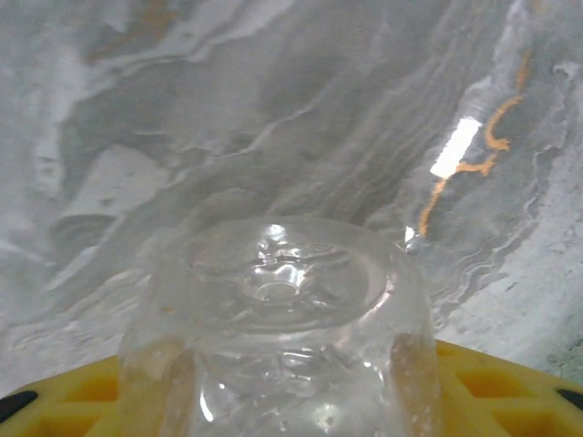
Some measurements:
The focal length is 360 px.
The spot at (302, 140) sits 11 cm from the camera.
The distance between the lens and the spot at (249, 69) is 10 cm.
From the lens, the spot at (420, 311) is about 12 cm away.
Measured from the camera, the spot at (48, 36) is 10 cm away.
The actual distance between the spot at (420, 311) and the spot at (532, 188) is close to 5 cm.
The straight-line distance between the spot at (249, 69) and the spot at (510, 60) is 7 cm.
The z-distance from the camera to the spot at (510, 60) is 10 cm.
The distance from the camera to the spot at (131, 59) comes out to 10 cm.
